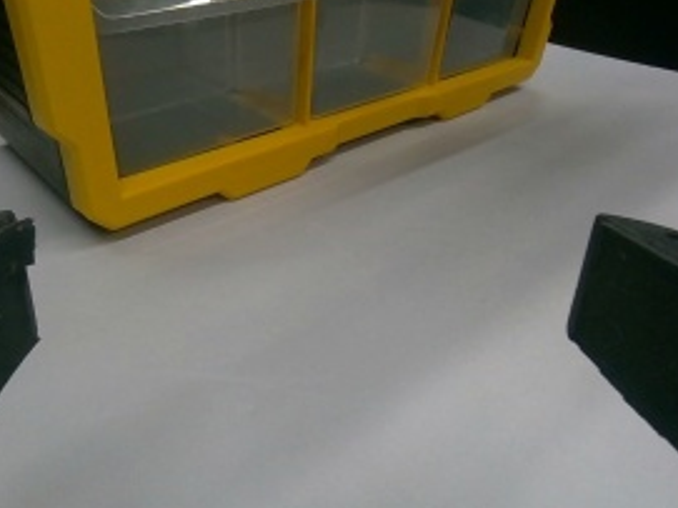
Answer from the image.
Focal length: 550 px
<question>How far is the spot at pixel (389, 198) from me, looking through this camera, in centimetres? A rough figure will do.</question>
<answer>30 centimeters.</answer>
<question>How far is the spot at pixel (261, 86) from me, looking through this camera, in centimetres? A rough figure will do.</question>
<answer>28 centimeters.</answer>
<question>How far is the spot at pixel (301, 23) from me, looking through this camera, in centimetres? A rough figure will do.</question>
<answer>28 centimeters.</answer>
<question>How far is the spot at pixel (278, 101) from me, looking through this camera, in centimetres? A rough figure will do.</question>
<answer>29 centimeters.</answer>
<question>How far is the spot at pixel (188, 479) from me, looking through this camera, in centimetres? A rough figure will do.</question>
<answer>15 centimeters.</answer>
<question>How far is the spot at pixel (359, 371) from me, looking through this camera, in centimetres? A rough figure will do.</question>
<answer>20 centimeters.</answer>
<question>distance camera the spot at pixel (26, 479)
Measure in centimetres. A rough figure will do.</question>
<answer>15 centimeters.</answer>
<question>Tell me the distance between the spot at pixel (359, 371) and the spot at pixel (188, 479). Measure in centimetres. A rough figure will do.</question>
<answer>7 centimeters.</answer>
